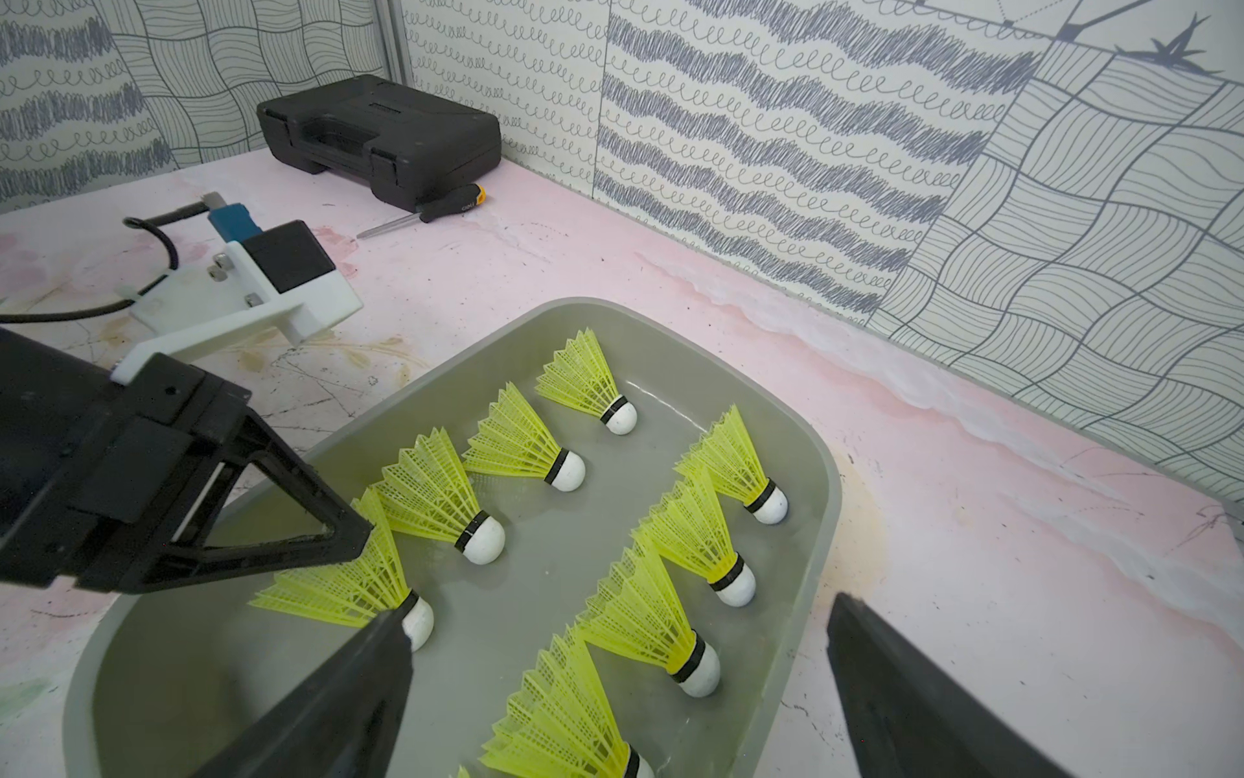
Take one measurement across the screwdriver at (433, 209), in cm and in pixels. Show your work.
Physical size ≈ 15.7 cm
Opposite edges: (356, 239), (484, 191)
Size in the image = √((484 - 356)² + (239 - 191)²) = 137 px
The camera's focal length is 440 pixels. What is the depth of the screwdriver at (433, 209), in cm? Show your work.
Depth = focal length · physical size / size in the image = 440 · 15.7 / 137 = 50.4 cm
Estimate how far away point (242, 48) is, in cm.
56.2
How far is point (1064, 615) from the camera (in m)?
0.310
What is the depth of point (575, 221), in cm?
57.5
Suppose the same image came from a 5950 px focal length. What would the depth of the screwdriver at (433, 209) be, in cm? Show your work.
Depth = focal length · physical size / size in the image = 5950 · 15.7 / 137 = 681.9 cm
